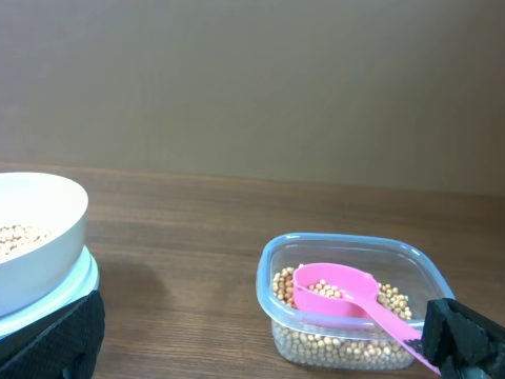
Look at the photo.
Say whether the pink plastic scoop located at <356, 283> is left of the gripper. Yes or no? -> no
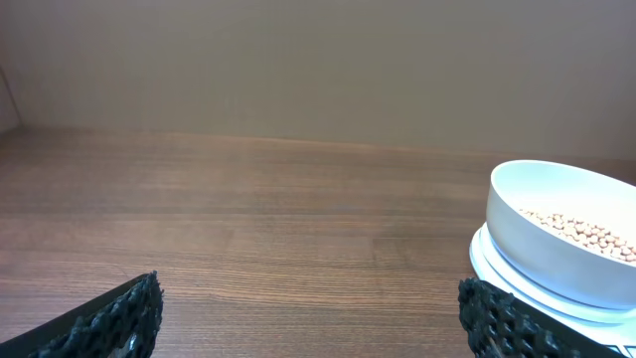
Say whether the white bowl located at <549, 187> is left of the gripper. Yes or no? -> no
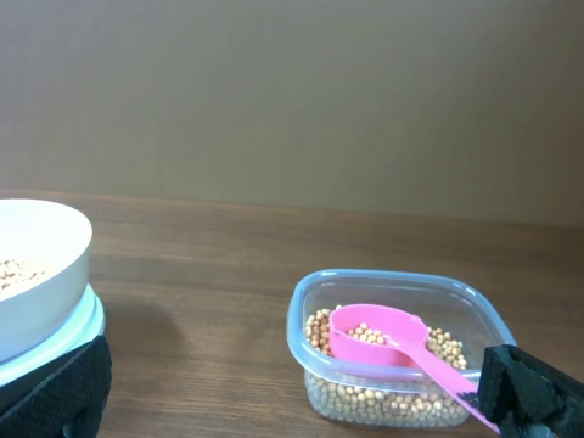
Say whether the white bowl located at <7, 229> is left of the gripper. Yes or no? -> yes
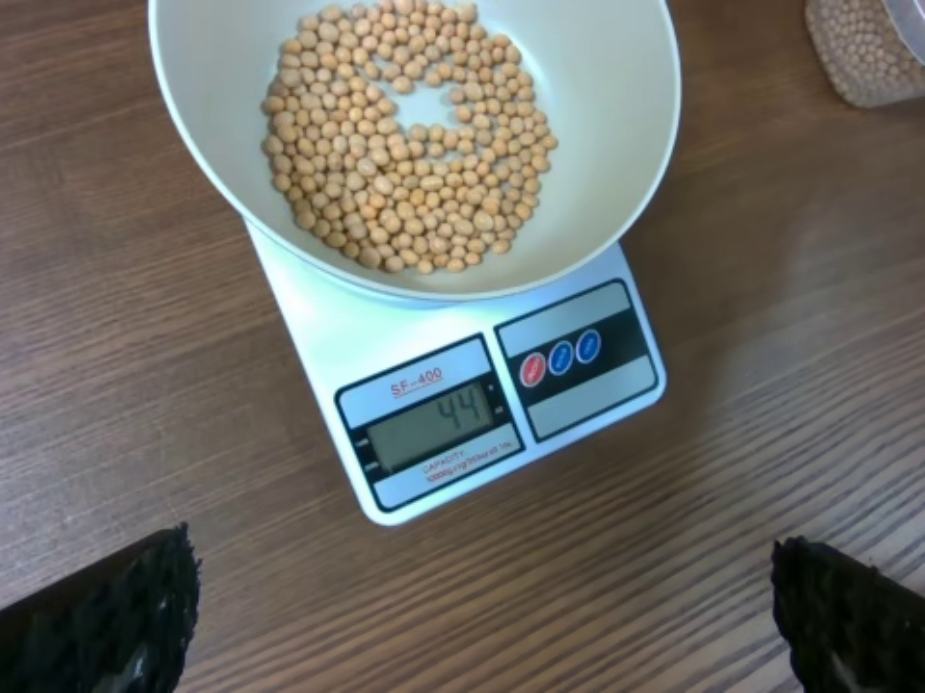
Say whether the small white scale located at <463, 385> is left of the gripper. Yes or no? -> yes
